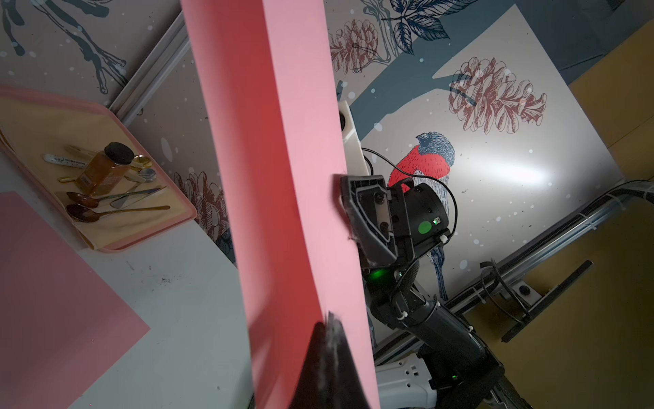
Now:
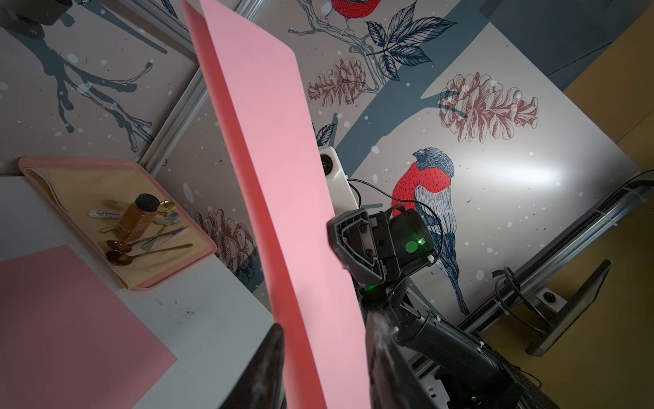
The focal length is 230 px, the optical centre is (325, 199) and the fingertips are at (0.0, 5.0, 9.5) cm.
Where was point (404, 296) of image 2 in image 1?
[413, 281]
